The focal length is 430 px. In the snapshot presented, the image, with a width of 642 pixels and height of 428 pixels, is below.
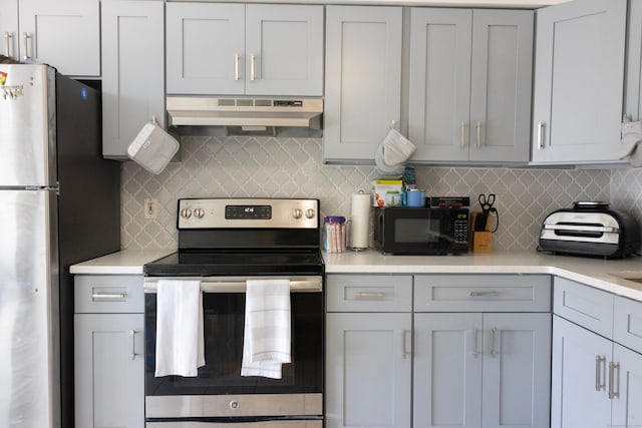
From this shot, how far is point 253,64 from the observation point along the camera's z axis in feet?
6.94

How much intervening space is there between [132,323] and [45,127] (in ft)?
2.94

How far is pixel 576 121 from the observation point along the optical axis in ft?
6.85

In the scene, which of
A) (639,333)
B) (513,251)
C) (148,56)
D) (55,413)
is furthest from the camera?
(513,251)

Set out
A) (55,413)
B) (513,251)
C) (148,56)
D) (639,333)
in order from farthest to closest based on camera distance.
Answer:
(513,251) → (148,56) → (55,413) → (639,333)

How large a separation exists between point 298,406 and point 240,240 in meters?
0.91

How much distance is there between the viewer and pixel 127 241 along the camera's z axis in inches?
96.4

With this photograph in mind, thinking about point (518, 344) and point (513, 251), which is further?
point (513, 251)

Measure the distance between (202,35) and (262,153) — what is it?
0.69 metres

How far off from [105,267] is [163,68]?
3.27ft

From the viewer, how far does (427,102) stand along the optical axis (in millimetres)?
2184

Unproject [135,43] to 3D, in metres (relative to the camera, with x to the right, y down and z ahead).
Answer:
(-0.91, -0.84, 2.11)

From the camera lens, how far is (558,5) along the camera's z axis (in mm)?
2113

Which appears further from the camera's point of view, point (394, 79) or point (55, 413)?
point (394, 79)

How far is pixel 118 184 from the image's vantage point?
2.42 meters

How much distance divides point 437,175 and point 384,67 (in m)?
0.72

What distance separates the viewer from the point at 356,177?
2492 millimetres

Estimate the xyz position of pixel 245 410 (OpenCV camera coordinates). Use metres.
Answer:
(-0.33, 0.87, 1.89)

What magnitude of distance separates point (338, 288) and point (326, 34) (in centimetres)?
125

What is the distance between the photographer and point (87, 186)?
2057mm

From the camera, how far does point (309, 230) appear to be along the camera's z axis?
2.36m

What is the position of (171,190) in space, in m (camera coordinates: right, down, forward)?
(-0.86, -0.13, 2.45)

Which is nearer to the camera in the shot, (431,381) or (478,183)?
(431,381)
